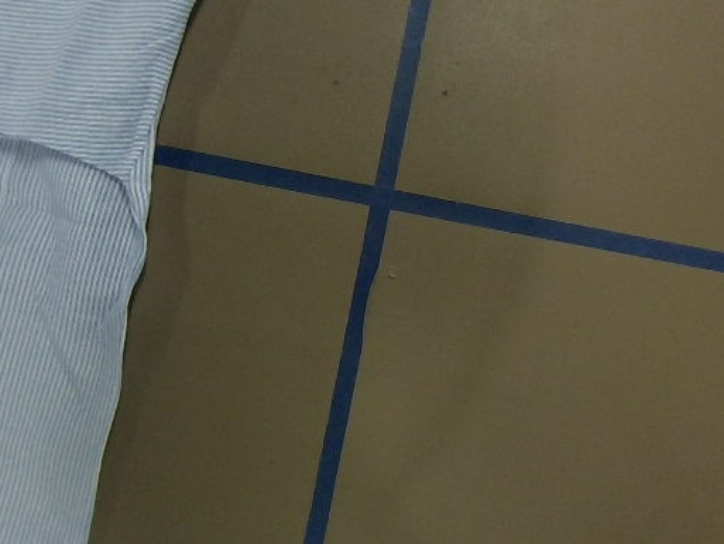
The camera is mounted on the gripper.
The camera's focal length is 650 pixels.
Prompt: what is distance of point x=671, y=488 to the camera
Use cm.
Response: 32 cm

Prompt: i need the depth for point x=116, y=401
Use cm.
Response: 32 cm

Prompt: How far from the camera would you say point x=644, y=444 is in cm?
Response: 32 cm

